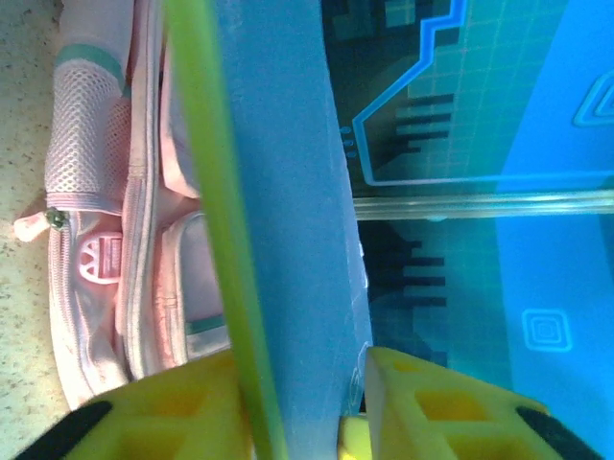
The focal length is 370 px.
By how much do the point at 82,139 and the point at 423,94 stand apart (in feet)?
1.581

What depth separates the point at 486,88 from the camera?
1.745 ft

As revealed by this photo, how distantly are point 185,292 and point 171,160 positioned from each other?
0.312ft

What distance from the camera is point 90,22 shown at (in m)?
0.214

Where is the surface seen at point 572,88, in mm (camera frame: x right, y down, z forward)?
(372, -198, 518)

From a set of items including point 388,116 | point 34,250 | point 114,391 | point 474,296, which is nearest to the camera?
point 114,391

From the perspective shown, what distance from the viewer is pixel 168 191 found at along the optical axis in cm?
27.5

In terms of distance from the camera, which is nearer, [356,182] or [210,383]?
[210,383]

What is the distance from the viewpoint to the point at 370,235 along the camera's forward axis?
2.799 ft

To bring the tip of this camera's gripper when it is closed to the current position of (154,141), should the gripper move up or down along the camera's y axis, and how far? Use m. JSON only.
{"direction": "up", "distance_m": 0.095}

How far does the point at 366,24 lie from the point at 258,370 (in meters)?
0.482

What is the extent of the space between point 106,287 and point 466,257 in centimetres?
71.4

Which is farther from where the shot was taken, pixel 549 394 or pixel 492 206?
pixel 492 206

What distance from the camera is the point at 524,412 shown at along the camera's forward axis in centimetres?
6.1

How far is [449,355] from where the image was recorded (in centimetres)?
71.7

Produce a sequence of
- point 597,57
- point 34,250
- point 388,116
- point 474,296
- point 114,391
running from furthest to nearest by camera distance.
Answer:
point 474,296, point 388,116, point 597,57, point 34,250, point 114,391

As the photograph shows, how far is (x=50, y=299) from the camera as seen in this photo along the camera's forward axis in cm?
21.9

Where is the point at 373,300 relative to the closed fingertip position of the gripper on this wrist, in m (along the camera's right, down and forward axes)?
(0.141, 0.117, 0.702)

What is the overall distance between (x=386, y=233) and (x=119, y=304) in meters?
0.675

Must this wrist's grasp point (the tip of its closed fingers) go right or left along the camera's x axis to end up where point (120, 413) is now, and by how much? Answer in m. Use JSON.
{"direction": "left", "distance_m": 0.032}

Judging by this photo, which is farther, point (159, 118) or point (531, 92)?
point (531, 92)

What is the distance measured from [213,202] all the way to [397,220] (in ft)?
2.706

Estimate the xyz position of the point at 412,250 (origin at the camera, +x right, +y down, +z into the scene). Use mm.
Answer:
(230, 46, 816)

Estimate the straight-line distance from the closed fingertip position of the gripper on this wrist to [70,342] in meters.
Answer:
0.188

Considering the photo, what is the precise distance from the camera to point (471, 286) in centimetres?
75.6

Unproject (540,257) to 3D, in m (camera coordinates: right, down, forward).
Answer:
(0.468, 0.056, 0.741)

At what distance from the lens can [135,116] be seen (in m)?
0.247
